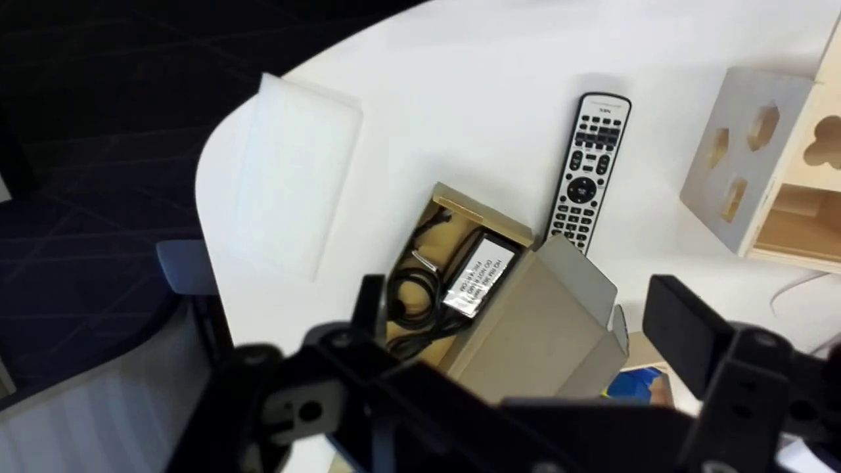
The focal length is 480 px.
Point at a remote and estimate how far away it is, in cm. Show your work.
Position in the image: (587, 174)
Edges: (563, 164), (610, 177)
Size in the image = sqrt((610 - 563)^2 + (177 - 164)^2) = 49 px
Physical size ≈ 4.9 cm
Distance from the camera = focal length * physical size / size in the image = 480 * 4.9 / 49 = 48.0 cm
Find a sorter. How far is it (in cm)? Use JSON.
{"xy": [766, 173], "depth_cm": 37.7}
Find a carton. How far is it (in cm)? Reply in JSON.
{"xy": [532, 328], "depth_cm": 51.2}
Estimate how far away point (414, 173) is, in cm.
54.3
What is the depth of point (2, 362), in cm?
193.7
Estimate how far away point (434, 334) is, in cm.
60.0
